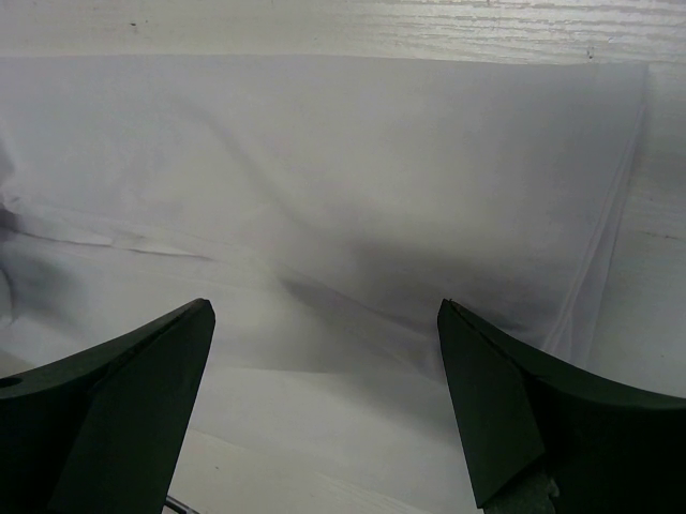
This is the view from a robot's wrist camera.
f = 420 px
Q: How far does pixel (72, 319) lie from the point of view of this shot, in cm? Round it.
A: 30 cm.
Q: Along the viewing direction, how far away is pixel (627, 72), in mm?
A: 117 mm.
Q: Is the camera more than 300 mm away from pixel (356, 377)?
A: No.
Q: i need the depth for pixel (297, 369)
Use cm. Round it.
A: 22 cm.
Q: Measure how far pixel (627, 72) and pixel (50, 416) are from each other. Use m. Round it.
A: 0.16 m.
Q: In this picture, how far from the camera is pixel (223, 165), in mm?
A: 190 mm.
